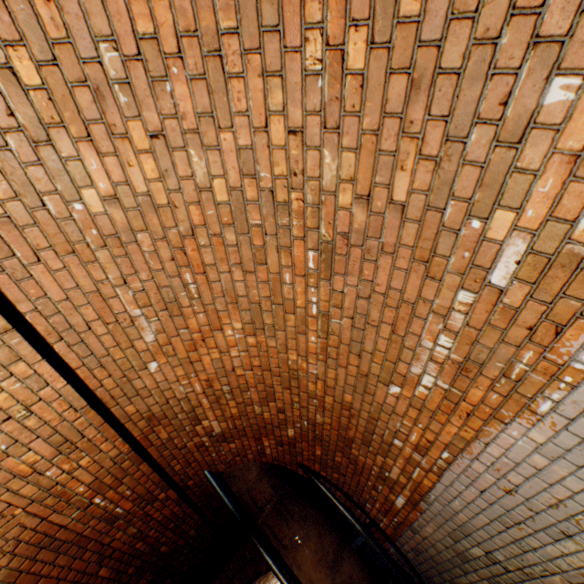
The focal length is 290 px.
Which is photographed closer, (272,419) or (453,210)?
(453,210)

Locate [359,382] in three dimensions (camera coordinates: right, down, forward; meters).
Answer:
(0.60, 0.82, 2.62)

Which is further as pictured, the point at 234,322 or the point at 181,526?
the point at 181,526

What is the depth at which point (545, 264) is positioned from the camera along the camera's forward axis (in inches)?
49.9

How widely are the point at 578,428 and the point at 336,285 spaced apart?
1.51 metres

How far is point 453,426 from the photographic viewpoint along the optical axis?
219 cm

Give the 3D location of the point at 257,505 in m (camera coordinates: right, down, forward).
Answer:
(-0.49, 3.09, 4.21)

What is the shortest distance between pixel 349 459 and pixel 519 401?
257 cm

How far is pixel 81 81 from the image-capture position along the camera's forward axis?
4.50 ft

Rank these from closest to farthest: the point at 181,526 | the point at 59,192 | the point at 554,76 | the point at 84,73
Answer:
the point at 554,76, the point at 84,73, the point at 59,192, the point at 181,526

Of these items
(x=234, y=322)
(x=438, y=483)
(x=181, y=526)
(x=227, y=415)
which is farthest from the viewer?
(x=181, y=526)

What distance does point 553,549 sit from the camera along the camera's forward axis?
213 cm

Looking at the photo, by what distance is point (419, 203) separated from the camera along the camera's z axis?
4.76ft

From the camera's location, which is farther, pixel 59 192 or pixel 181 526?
pixel 181 526

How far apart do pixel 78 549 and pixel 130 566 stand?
1.37 metres

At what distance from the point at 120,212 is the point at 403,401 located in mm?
2495

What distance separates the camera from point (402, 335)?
201cm

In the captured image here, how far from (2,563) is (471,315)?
167 inches

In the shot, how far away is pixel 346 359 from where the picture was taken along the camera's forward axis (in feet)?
8.20

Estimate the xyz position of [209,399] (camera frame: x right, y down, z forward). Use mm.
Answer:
(-919, 1193, 3250)

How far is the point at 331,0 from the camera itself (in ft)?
3.73

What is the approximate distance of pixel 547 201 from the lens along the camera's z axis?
1.15 m

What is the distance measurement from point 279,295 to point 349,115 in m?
1.28
